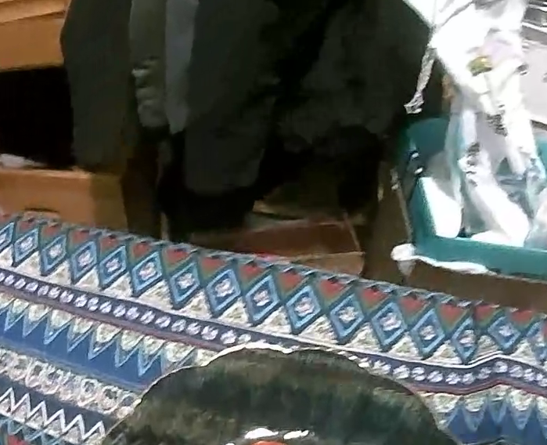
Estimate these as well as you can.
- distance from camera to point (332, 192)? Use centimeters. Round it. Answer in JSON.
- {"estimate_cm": 86}
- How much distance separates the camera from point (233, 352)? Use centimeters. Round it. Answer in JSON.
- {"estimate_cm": 33}
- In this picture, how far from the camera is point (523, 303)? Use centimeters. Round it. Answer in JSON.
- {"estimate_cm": 55}
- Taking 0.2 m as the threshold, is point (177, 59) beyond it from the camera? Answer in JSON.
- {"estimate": true}
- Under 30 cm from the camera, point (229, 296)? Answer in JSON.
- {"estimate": false}
